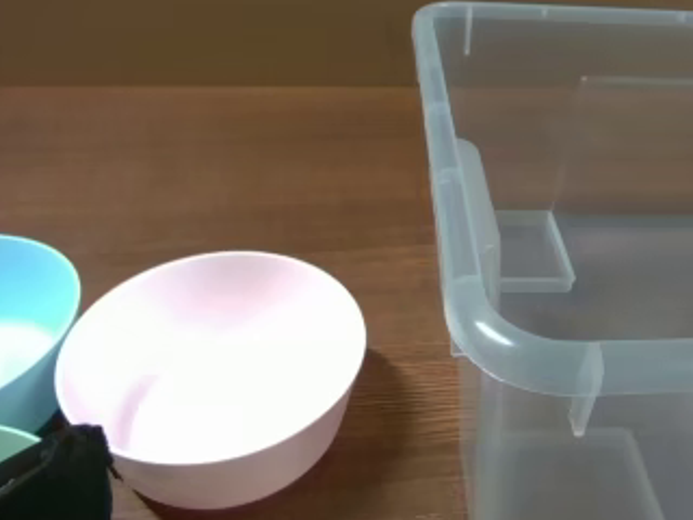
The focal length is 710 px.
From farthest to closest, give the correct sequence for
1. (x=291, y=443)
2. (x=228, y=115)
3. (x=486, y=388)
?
(x=228, y=115)
(x=291, y=443)
(x=486, y=388)

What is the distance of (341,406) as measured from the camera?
10.65 inches

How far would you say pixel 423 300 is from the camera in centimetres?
38.2

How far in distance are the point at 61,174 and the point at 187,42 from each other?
0.532 ft

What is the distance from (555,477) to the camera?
200 millimetres

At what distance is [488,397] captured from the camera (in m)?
0.183

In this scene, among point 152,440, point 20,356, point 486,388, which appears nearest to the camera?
point 486,388

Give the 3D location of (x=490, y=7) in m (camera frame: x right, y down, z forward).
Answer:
(0.077, -0.135, 0.363)

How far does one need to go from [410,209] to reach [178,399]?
19.3 cm

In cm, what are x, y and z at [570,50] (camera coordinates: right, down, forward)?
(12.3, -11.5, 36.8)

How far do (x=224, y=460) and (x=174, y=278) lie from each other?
111mm

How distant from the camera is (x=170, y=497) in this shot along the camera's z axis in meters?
0.269

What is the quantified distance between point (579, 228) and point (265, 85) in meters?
0.313

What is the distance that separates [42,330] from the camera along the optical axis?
36.7 cm

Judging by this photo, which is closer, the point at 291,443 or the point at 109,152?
the point at 291,443

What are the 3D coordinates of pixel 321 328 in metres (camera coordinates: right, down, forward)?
(-0.010, 0.030, 0.325)

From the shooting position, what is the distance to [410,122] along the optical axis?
55.2 centimetres

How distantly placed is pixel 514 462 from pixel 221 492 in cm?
11.3

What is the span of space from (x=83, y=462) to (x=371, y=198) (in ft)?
1.238

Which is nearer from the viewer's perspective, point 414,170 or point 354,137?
point 414,170

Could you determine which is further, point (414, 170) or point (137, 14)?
point (137, 14)

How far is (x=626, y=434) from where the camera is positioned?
0.602 ft

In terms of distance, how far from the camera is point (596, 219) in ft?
1.403
